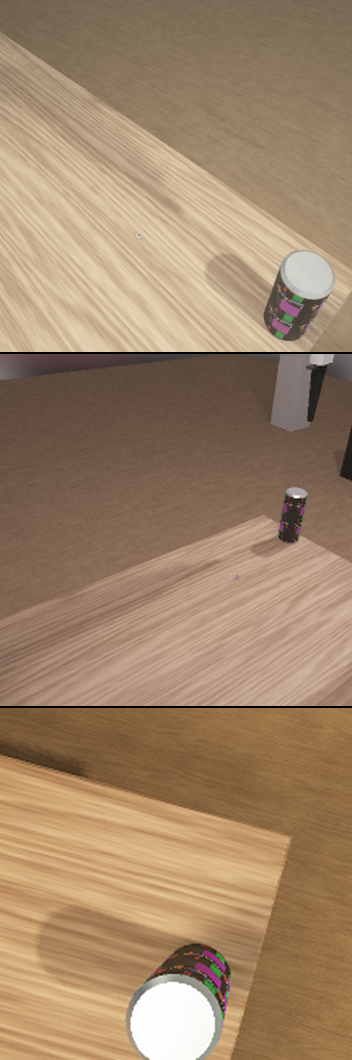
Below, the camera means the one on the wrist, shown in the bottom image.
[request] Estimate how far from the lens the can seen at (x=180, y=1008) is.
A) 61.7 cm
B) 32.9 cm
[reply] B
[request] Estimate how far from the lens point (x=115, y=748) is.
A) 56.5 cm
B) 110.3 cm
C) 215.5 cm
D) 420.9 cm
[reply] B
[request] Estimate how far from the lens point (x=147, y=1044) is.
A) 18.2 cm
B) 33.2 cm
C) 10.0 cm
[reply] B
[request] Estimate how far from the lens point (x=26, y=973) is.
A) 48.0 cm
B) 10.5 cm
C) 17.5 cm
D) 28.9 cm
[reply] A
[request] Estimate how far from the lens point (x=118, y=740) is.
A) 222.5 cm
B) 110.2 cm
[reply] B
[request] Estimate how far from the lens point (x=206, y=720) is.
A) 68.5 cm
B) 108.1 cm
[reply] B
